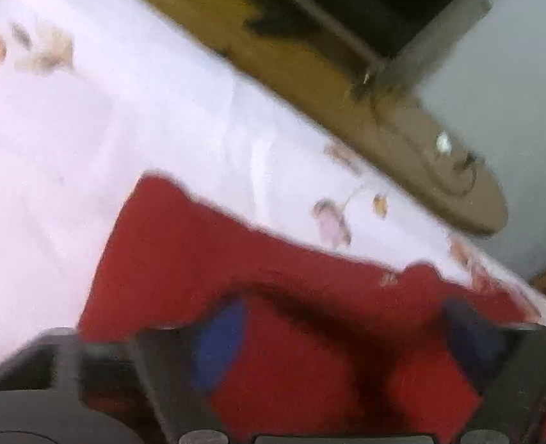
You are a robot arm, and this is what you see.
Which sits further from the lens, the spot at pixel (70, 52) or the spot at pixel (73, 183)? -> The spot at pixel (70, 52).
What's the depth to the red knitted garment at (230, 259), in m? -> 0.172 m.
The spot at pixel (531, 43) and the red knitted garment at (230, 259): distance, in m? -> 1.063 m.
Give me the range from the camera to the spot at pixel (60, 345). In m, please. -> 0.094 m.
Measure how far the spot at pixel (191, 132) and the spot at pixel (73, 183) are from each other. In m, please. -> 0.080 m.
